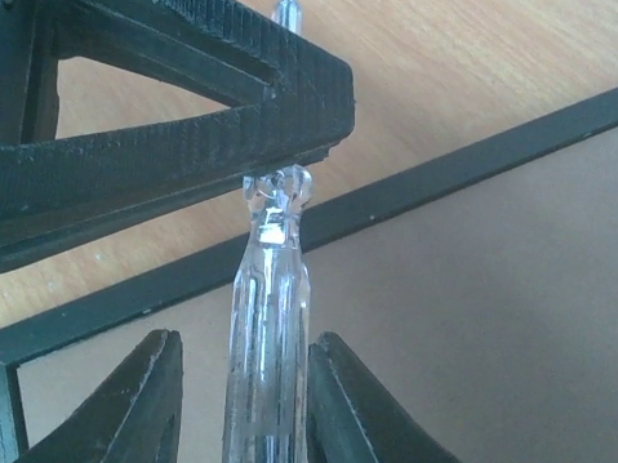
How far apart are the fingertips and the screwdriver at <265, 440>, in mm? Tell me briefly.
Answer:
The distance separating the screwdriver at <265, 440> from the fingertips is 15 millimeters.
